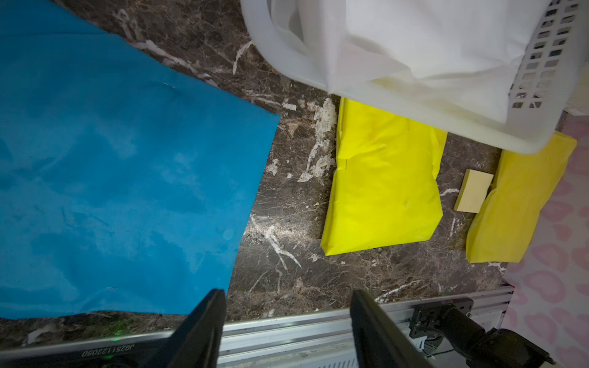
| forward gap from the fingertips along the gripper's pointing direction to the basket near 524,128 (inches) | 7.0 |
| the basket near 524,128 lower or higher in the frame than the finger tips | higher |
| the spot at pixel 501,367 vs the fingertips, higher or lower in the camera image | lower |
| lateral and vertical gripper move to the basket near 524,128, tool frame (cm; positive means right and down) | (+27.5, -3.4) |
